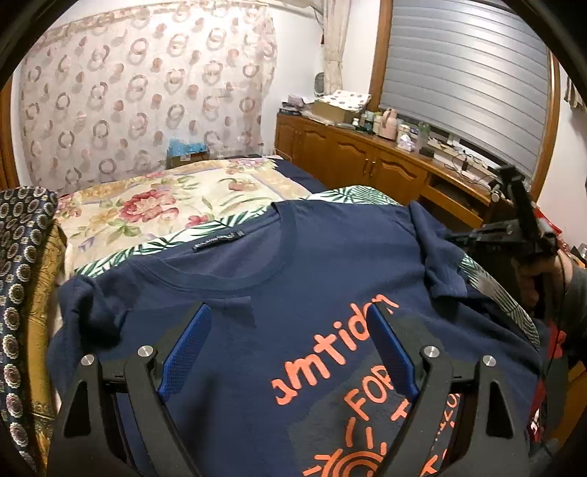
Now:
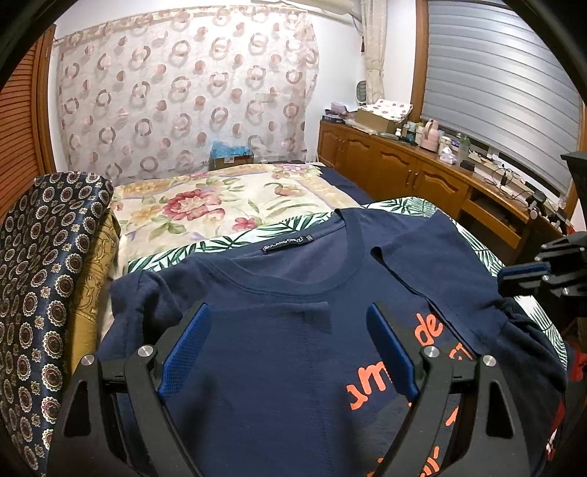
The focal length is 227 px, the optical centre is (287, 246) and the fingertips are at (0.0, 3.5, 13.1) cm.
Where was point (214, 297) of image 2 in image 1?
[147, 297]
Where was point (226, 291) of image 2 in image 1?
[158, 290]
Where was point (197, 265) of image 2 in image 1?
[131, 267]
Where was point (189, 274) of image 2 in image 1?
[122, 276]
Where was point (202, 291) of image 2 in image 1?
[136, 291]
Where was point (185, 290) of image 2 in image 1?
[120, 292]
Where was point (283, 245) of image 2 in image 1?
[213, 242]
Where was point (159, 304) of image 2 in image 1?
[93, 305]
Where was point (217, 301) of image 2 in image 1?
[151, 300]
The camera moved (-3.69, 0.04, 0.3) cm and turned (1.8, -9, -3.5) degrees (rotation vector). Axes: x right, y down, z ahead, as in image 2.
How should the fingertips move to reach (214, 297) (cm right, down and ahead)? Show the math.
In image 1: (147, 297)
Lens distortion: too large to triangulate
Estimated depth ≈ 18.2 cm
Right of the camera ≈ -6.2 cm
Down from the camera ≈ 4.3 cm
Offset = (right, down, depth) - fingertips = (-6.2, 4.3, 18.2) - (0.0, 3.5, 13.1) = (-6.2, 0.8, 5.1) cm
If I closed now, would that point be between the fingertips? no
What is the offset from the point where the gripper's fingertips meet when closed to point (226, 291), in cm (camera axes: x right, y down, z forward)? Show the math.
In image 1: (158, 290)
Lens distortion: too large to triangulate
Estimated depth ≈ 18.9 cm
Right of the camera ≈ -5.3 cm
Down from the camera ≈ 3.9 cm
Offset = (right, down, depth) - fingertips = (-5.3, 3.9, 18.9) - (0.0, 3.5, 13.1) = (-5.3, 0.4, 5.8) cm
If I closed now, would that point be between the fingertips? no
